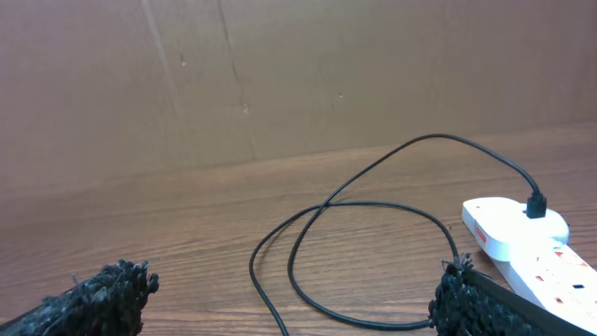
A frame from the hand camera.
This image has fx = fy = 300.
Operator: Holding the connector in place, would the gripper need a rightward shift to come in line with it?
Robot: Yes.
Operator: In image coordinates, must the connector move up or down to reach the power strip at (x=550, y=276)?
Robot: Down.
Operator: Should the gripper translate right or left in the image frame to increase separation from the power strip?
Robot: Left.
